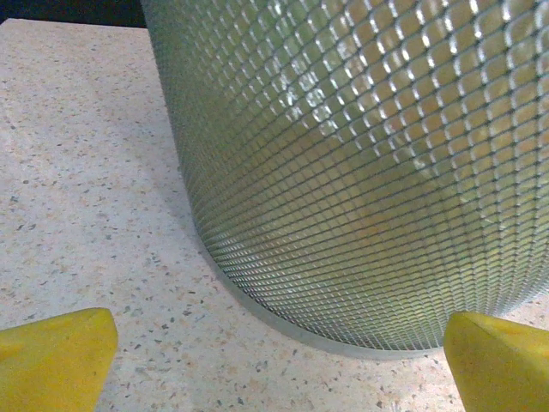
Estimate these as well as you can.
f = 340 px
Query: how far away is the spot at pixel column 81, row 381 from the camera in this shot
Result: ~0.080 m.
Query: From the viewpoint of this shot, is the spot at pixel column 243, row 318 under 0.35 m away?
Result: Yes.
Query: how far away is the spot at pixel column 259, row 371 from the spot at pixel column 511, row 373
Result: ~0.113 m.
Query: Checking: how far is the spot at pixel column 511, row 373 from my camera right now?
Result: ~0.068 m.
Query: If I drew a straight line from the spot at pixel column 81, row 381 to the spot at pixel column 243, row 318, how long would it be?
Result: ~0.099 m.
